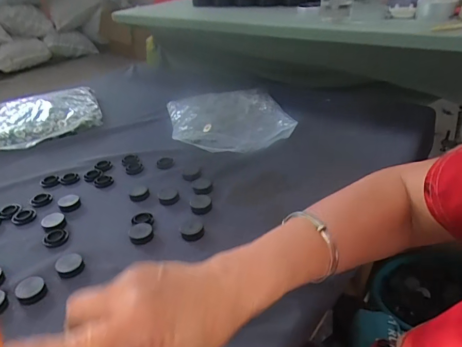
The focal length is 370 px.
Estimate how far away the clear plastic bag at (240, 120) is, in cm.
82.2
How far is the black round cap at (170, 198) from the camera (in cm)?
61.0
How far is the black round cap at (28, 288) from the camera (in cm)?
45.8
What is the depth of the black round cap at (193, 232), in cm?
53.5
